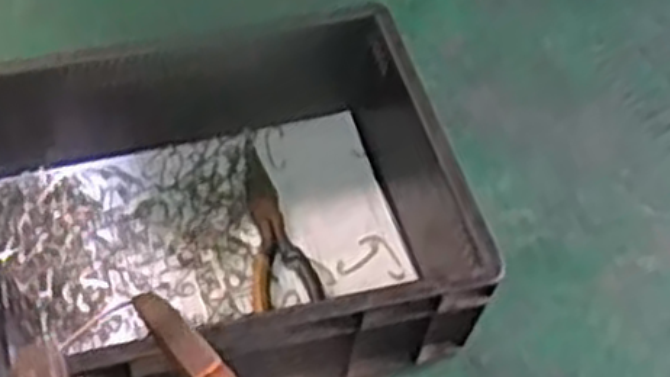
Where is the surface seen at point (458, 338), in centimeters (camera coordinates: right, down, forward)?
(8.5, 10.3, 74.6)

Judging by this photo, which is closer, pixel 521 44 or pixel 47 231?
pixel 47 231

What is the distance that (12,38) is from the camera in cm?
90.3

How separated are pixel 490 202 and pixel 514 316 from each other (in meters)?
0.100

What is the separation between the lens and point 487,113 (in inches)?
35.48

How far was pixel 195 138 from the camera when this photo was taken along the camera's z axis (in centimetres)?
85.0

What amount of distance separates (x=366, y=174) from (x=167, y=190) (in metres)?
0.156

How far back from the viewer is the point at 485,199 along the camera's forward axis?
2.786 ft

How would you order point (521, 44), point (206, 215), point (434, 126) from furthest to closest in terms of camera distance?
point (521, 44) → point (206, 215) → point (434, 126)

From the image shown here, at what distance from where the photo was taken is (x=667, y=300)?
817 millimetres

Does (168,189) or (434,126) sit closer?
(434,126)

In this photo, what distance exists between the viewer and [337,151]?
85.8 cm

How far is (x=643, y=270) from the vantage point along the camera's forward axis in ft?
2.732

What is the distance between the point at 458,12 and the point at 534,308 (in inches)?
11.31

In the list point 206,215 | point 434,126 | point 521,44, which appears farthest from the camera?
point 521,44

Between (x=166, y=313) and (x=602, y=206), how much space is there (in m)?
0.606

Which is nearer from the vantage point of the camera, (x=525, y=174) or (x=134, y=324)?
(x=134, y=324)

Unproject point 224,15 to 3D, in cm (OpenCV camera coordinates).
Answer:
(-9.4, -14.7, 91.1)

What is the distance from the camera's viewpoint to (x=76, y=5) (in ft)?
3.059

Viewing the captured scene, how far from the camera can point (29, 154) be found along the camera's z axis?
31.75 inches

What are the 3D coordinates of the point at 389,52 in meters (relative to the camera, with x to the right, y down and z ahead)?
(0.039, -0.098, 0.783)

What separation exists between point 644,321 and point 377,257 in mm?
198

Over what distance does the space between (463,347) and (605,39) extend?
34.8 cm
